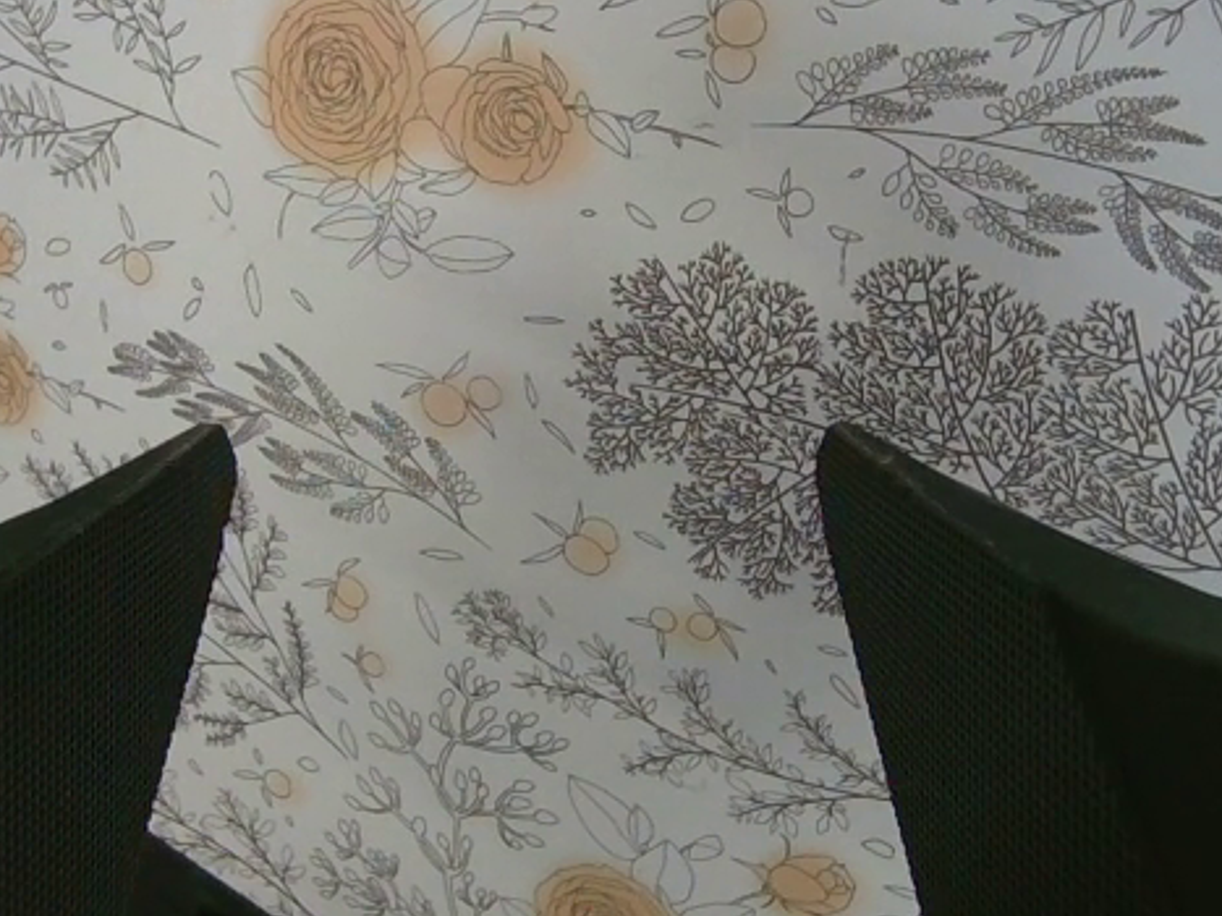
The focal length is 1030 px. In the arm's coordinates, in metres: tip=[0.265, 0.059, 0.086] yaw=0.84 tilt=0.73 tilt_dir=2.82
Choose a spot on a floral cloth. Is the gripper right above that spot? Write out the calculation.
Floral cloth: at (532, 147)
Where the gripper would land: (647, 334)
Error right in the image ~ -0.025 m
Error up in the image ~ 0.039 m
Image right, in the arm's axes = (cos(yaw), sin(yaw)) = (cos(0.84), sin(0.84)) = (0.667, 0.745)
Image up, in the arm's axes = (-sin(yaw), cos(yaw)) = (-0.745, 0.667)
Move = error right * image right + error up * image up = -0.025 * (0.667, 0.745) + 0.039 * (-0.745, 0.667) = (-0.046, 0.007) m
Target = tip + move = (0.265, 0.059) + (-0.046, 0.007) = (0.219, 0.066) m
Length of the move = sqrt((-0.046)**2 + 0.007**2) = 0.047 m
Lined up (within 0.02 m)? 0.047 >= 0.02, so no
